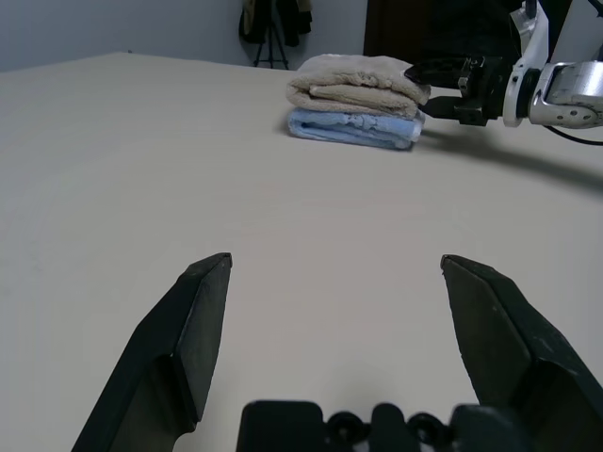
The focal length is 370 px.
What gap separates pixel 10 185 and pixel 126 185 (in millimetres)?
123

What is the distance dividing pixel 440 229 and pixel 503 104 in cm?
17.1

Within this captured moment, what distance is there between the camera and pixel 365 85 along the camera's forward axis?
44.6 centimetres

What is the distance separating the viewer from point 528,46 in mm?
383

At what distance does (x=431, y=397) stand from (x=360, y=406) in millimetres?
38

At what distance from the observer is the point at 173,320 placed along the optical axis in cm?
8.3

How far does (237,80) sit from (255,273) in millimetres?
617

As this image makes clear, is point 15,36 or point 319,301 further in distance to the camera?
point 15,36

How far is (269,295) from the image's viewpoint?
0.811ft

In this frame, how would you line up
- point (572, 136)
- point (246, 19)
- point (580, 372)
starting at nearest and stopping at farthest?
point (580, 372)
point (572, 136)
point (246, 19)

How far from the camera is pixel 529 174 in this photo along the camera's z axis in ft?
1.332

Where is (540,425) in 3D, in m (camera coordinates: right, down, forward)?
(0.048, 0.039, 0.074)

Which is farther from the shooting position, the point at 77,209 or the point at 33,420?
the point at 77,209

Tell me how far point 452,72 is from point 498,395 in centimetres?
39.9

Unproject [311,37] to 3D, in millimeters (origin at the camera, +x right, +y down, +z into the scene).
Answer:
(60, -1235, 2367)

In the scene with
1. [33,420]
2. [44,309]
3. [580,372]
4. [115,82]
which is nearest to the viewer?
[580,372]

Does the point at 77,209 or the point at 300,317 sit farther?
the point at 77,209

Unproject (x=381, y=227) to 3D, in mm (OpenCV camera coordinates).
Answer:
(68, -2, 318)

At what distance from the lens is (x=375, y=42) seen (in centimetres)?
218.0

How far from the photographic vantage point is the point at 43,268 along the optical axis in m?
0.272

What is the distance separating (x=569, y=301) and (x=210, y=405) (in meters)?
0.235

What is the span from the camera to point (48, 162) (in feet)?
1.409

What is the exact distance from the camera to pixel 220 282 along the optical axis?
11.3 cm
